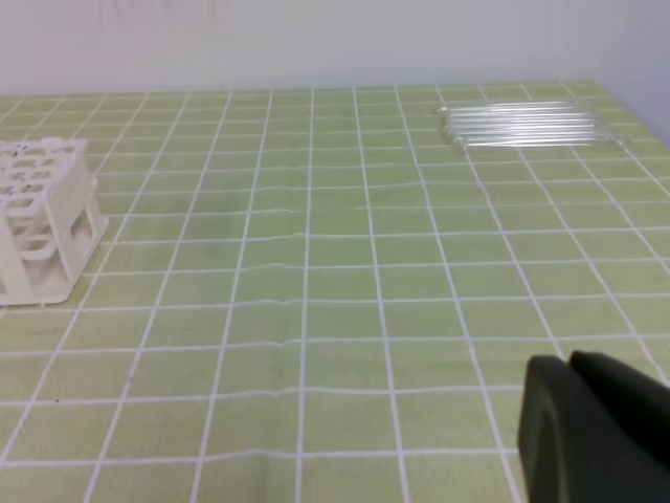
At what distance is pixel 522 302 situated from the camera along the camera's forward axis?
0.390m

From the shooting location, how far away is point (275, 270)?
0.424 metres

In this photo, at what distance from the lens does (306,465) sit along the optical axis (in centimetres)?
29.3

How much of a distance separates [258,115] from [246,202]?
190mm

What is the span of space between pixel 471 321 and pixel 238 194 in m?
0.231

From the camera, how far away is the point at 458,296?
39.7cm

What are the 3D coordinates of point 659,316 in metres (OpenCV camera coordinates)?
(0.196, 0.028, 0.376)

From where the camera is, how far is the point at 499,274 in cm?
41.6

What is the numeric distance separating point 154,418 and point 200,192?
0.247m

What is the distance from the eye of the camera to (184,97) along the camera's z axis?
0.713 metres

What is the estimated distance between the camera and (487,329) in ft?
1.214

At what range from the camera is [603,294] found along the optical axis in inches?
15.54

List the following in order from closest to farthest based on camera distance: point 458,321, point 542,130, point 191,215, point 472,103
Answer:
point 458,321, point 191,215, point 542,130, point 472,103

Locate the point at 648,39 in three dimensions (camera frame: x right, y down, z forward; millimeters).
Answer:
(360, -255, 711)

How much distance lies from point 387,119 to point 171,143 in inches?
8.45

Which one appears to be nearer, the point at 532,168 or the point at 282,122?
the point at 532,168

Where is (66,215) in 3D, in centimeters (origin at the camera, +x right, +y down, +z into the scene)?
(-16.1, -3.4, 40.2)

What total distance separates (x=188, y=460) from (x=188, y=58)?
1.782 feet

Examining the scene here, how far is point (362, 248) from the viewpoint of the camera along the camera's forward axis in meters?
0.444

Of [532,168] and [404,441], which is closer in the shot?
[404,441]

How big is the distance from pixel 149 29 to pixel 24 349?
1.506ft

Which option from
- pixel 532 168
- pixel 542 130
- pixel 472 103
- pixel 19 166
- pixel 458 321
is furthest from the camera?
pixel 472 103

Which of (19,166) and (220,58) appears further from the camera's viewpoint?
(220,58)
